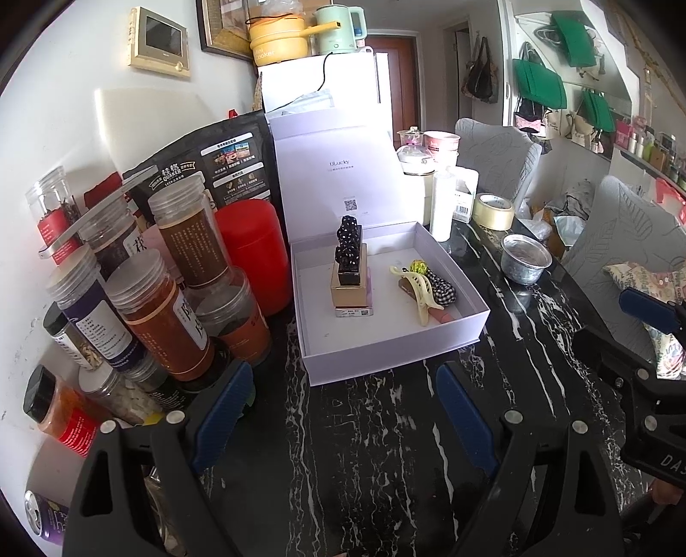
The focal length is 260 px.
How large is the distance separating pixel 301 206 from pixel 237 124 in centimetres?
17.7

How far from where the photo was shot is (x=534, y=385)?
9.80 inches

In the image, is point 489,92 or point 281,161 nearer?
point 281,161

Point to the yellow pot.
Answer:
(279, 39)

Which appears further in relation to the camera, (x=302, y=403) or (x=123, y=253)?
(x=302, y=403)

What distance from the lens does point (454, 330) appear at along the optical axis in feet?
0.921

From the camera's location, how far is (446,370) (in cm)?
10.3

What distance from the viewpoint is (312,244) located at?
426 millimetres

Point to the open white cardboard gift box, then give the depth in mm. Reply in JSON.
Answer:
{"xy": [338, 171], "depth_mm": 436}

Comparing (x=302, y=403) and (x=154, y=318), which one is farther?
(x=302, y=403)

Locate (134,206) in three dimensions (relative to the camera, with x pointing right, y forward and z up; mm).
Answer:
(-304, 283, 123)

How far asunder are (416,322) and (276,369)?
194 millimetres

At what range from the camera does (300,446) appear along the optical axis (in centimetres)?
24.0

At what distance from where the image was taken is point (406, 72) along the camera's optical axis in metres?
2.708

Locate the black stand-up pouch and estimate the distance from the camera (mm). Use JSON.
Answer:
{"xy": [206, 167], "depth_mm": 323}

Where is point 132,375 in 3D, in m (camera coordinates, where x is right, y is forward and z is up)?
(-0.210, 0.192, -0.086)

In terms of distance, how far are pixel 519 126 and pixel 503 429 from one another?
2129mm

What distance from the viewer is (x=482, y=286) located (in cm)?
38.5

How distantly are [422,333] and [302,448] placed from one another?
0.177m

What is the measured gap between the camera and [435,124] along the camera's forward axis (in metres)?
2.787
